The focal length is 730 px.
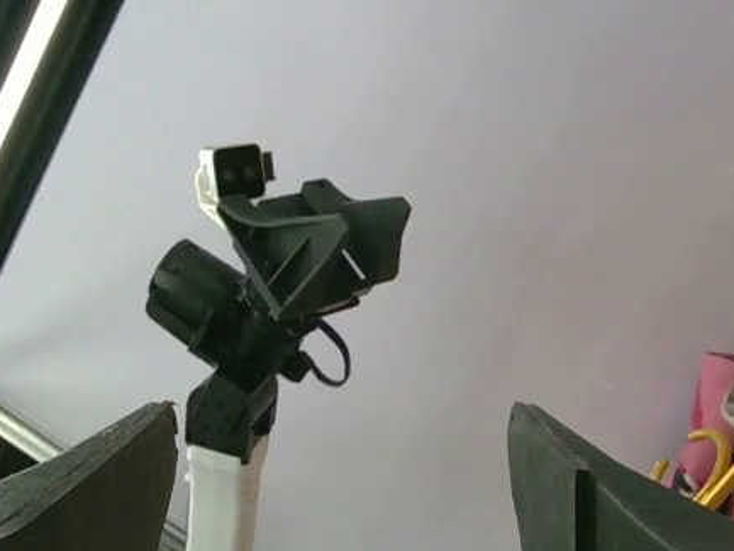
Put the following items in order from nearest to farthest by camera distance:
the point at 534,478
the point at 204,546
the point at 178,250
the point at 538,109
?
the point at 534,478, the point at 178,250, the point at 204,546, the point at 538,109

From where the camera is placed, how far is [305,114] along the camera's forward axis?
899 millimetres

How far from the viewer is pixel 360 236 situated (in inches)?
18.42

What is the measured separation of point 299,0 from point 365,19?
8.2 cm

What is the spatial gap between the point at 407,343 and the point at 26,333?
537 millimetres

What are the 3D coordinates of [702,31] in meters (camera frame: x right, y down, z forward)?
(0.367, -0.266, 0.809)

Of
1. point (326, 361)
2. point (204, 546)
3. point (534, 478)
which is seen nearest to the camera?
point (534, 478)

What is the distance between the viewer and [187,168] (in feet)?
3.069

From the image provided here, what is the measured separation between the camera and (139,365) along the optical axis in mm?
994

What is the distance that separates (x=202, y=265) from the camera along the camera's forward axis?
0.574m

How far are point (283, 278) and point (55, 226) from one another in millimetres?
607

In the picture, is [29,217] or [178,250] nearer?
[178,250]

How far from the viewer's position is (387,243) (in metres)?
0.470

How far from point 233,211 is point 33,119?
270.7 cm

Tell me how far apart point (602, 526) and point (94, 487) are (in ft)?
0.226

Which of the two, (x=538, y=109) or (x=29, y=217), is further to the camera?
(x=29, y=217)

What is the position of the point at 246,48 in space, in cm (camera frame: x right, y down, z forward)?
(-14.5, -27.3, 89.8)

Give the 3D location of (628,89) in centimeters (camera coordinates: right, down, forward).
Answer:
(29.4, -20.9, 83.1)

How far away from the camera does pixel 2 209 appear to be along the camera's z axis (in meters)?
3.025

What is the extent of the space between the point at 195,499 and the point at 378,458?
0.373m

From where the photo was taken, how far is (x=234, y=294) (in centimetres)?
56.8

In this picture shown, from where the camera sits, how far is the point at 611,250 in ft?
2.826

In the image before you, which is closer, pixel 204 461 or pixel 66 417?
pixel 204 461
